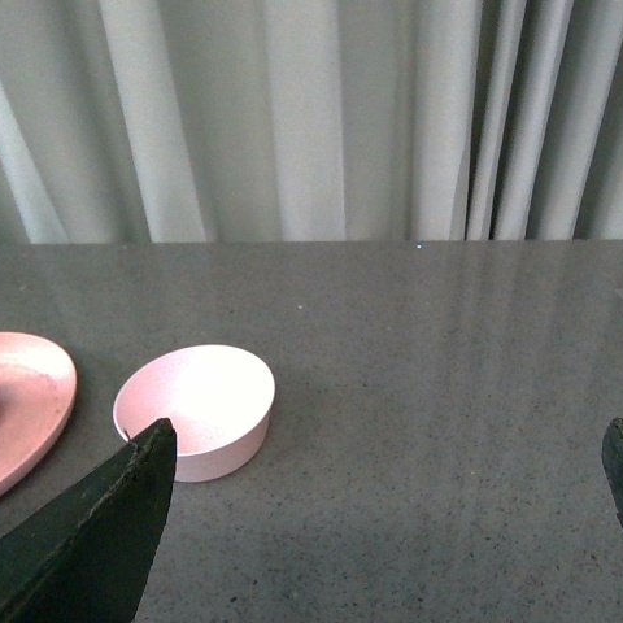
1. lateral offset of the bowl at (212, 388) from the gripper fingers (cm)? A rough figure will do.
12cm to the left.
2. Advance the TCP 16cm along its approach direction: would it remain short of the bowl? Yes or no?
Yes.
